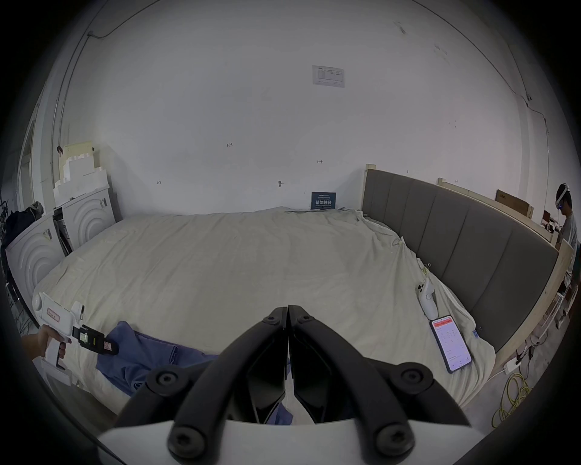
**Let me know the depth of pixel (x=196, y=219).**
100.5 centimetres.

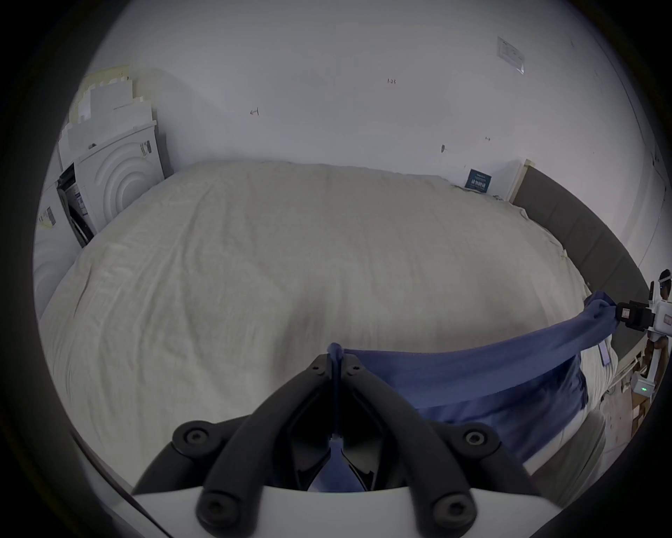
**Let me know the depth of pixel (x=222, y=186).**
58.8 centimetres.

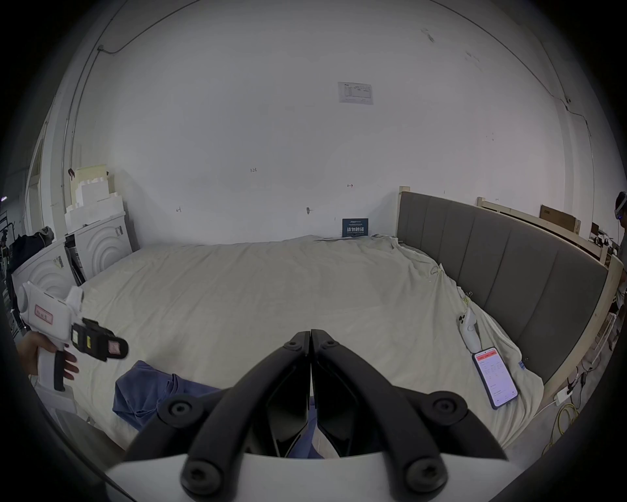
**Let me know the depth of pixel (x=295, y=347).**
8.3 centimetres.

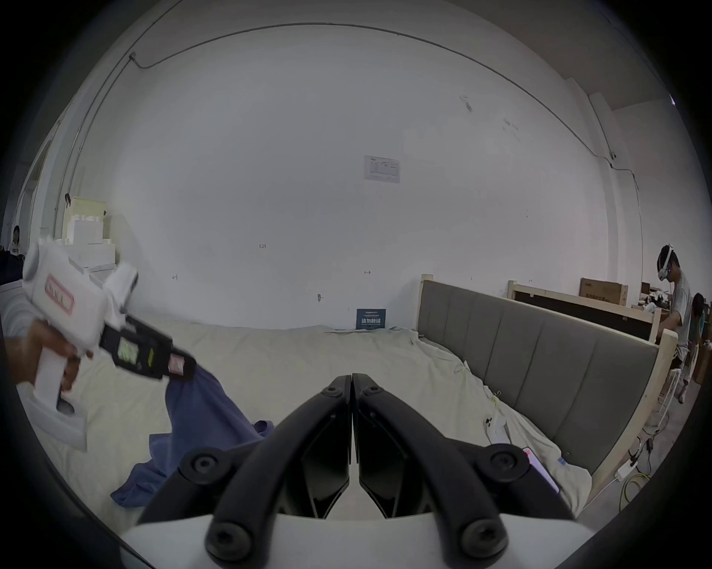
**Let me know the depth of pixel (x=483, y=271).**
134.1 centimetres.

